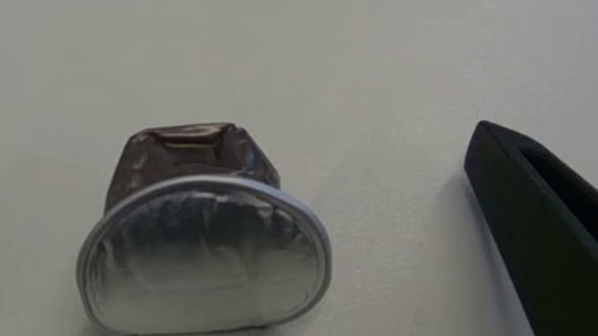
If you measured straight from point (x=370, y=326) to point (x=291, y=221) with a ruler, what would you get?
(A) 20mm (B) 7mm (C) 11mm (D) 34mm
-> D
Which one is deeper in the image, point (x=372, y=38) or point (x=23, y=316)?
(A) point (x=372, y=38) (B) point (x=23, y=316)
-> A
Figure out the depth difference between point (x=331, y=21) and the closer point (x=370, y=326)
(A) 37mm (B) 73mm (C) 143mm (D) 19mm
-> A
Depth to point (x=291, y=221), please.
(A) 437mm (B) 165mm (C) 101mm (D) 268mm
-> C
